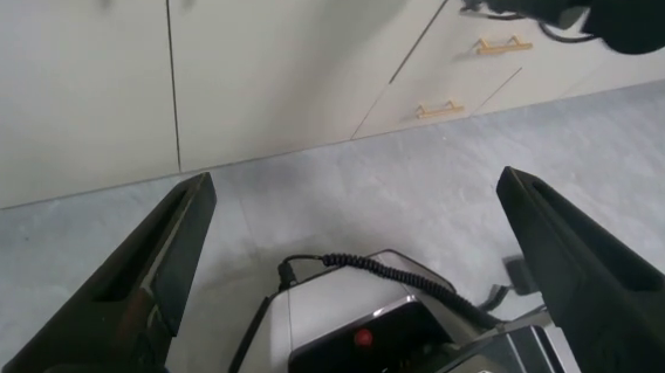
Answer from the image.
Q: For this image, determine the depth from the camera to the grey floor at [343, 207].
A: 909 mm.
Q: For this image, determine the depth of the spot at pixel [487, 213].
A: 1077 mm.
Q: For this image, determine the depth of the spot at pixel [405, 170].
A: 996 mm.
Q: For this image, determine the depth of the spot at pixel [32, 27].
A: 322 mm.
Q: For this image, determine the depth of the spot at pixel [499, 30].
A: 653 mm.
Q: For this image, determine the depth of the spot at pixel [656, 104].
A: 1513 mm.
